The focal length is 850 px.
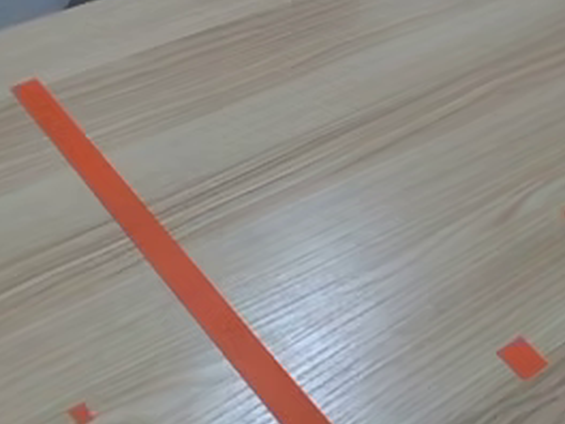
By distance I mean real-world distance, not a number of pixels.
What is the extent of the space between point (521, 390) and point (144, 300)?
0.19 metres

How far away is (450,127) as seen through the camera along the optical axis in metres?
0.55

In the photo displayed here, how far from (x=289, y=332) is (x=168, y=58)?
0.24 m

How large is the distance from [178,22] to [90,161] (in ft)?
0.52

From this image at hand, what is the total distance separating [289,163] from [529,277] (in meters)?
0.15

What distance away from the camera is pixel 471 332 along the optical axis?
17.14 inches

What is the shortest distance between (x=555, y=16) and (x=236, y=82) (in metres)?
0.26

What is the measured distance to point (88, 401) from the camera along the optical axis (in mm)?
382

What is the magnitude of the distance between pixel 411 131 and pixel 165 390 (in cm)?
24.5

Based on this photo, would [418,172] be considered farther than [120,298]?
Yes

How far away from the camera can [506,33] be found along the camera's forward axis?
0.64 m

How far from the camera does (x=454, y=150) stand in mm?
536

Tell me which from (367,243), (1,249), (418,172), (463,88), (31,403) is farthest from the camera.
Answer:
(463,88)

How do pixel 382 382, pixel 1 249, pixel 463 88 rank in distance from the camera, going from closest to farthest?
1. pixel 382 382
2. pixel 1 249
3. pixel 463 88

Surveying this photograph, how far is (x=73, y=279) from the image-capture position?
1.415 feet

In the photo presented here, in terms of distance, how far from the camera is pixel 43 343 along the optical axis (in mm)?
401

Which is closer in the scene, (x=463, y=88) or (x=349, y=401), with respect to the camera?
(x=349, y=401)

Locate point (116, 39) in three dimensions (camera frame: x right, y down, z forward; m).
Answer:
(-0.115, -0.119, 0.583)

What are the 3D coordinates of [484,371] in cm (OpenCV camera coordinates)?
(9.9, 7.9, 41.9)

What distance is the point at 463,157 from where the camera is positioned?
0.53 meters

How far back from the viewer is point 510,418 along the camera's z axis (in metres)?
0.40

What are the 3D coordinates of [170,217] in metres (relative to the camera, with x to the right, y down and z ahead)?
(-0.063, 0.003, 0.470)

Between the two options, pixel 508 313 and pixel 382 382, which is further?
pixel 508 313
